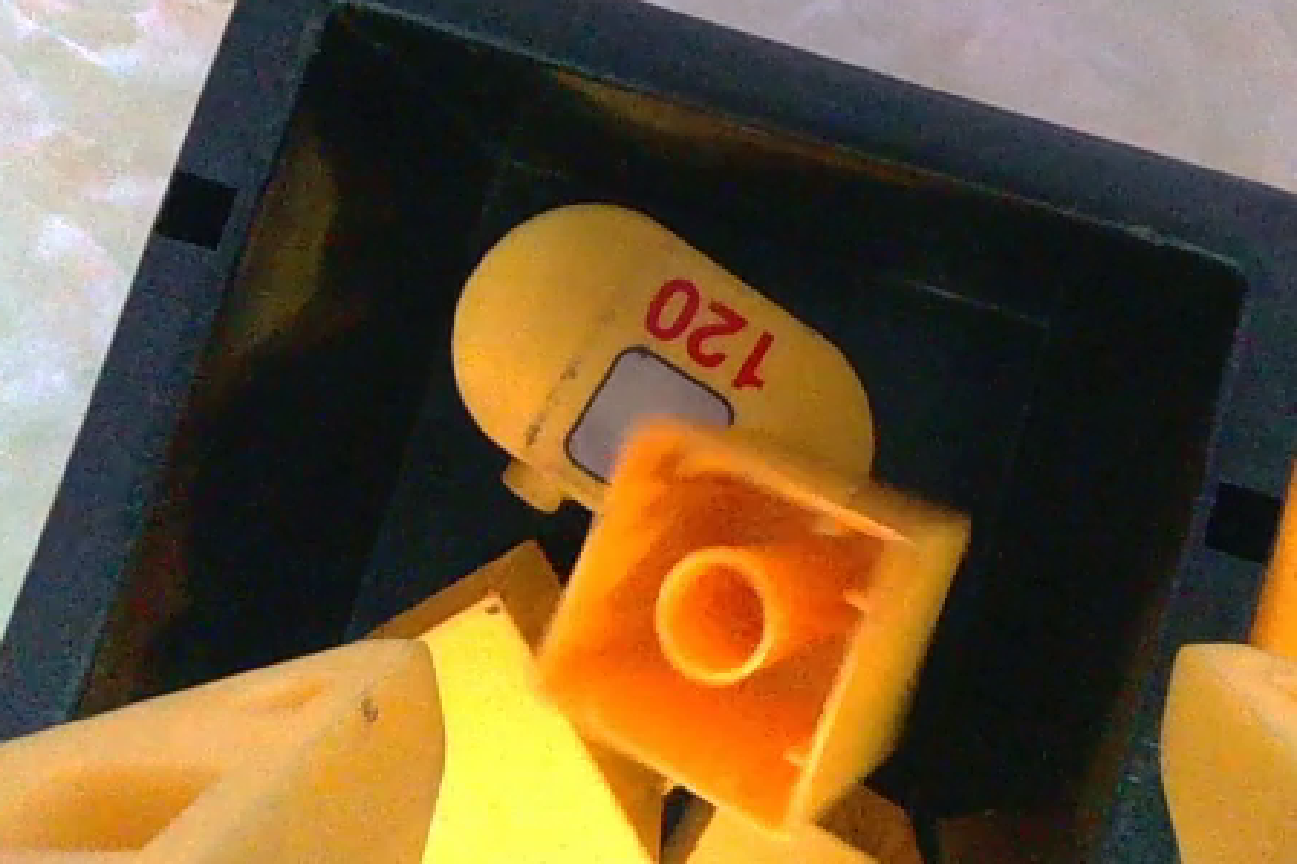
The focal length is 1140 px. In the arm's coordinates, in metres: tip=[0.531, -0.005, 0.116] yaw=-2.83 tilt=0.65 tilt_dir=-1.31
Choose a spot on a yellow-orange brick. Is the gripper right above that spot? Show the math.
Yellow-orange brick: at (746, 628)
Spot straight below the gripper: (790, 580)
Offset right in the picture ≈ -0.005 m
Offset up in the picture ≈ -0.006 m
Picture right, in the arm's axes = (cos(yaw), sin(yaw)) = (cos(-2.83), sin(-2.83)) = (-0.952, -0.307)
Picture up, in the arm's axes = (-sin(yaw), cos(yaw)) = (0.307, -0.952)
Move = offset right × picture right + offset up × picture up = -0.005 × (-0.952, -0.307) + (-0.006) × (0.307, -0.952) = (0.003, 0.007) m
Goal = tip + move = (0.531, -0.005) + (0.003, 0.007) = (0.534, 0.002) m
Distance to move = √(0.003² + 0.007²) = 0.008 m
Lined up (within 0.02 m)? 0.008 < 0.02, so yes
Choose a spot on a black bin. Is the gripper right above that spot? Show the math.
Black bin: at (818, 102)
Spot straight below the gripper: (790, 580)
Offset right in the picture ≈ 0.001 m
Offset up in the picture ≈ 0.050 m
Picture right, in the arm's axes = (cos(yaw), sin(yaw)) = (cos(-2.83), sin(-2.83)) = (-0.952, -0.307)
Picture up, in the arm's axes = (-sin(yaw), cos(yaw)) = (0.307, -0.952)
Move = offset right × picture right + offset up × picture up = 0.001 × (-0.952, -0.307) + 0.050 × (0.307, -0.952) = (0.014, -0.048) m
Goal = tip + move = (0.531, -0.005) + (0.014, -0.048) = (0.545, -0.053) m
Distance to move = √(0.014² + (-0.048)²) = 0.050 m
Lined up (within 0.02 m)? 0.050 ≥ 0.02, so no
